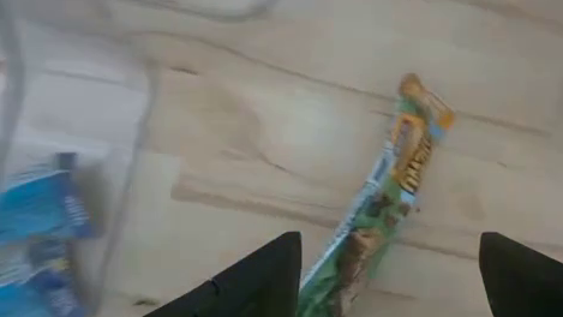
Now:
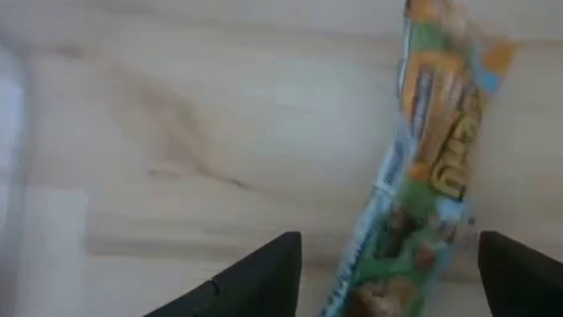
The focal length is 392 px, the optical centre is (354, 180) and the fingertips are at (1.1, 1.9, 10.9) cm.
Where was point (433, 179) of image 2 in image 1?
[401, 180]
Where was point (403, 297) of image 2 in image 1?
[377, 241]
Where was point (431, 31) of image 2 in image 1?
[411, 103]
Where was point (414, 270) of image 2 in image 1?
[385, 227]
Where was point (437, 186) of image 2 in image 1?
[402, 184]
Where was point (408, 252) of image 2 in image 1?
[383, 215]
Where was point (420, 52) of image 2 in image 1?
[404, 113]
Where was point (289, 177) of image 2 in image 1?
[313, 167]
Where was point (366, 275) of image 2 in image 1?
[359, 225]
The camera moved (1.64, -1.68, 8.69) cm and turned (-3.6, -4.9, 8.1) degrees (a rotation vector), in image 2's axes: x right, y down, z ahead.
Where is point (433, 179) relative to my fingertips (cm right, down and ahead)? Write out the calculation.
In image 1: (401, 180)
Lens distortion: small
With the camera's turn undone = (401, 180) rotated by (3.6, 4.9, -8.1) degrees = (433, 146)
Disparity in y = 146 - 179 = -33 px
Pixels from centre = 146 - 180 = -34 px
Depth = (focal length * move down - pixels from centre * move ahead) / disparity = (392 * (-1.68) - (-34) * 8.69) / (-33) = (-658.56 - (-295.46)) / (-33) = -363.1 / (-33) = 11.0 cm
Right of the camera = (x - centre x) * depth / focal length = (433 - 354) * 11.0 / 392 = 2.2 cm
Down from the camera = (y - centre y) * depth / focal length = (179 - 180) * 11.0 / 392 = 0.0 cm
From the fingertips = (right, down, depth) - fingertips = (2.2, 0.0, 11.0) - (1.1, 1.9, 10.9) = (1.1, -1.9, 0.1) cm
Between the fingers? maybe
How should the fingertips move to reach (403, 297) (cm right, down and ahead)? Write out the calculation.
In image 1: (377, 241)
Lens distortion: small
With the camera's turn undone = (377, 241) rotated by (3.6, 4.9, -8.1) degrees = (417, 210)
Disparity in y = 210 - 297 = -87 px
Pixels from centre = 210 - 180 = 30 px
Depth = (focal length * move down - pixels from centre * move ahead) / disparity = (392 * (-1.68) - 30 * 8.69) / (-87) = (-658.56 - 260.7) / (-87) = -919.26 / (-87) = 10.6 cm
Right of the camera = (x - centre x) * depth / focal length = (403 - 354) * 10.6 / 392 = 1.3 cm
Down from the camera = (y - centre y) * depth / focal length = (297 - 180) * 10.6 / 392 = 3.2 cm
From the fingertips = (right, down, depth) - fingertips = (1.3, 3.2, 10.6) - (1.1, 1.9, 10.9) = (0.2, 1.3, -0.3) cm
Between the fingers? maybe
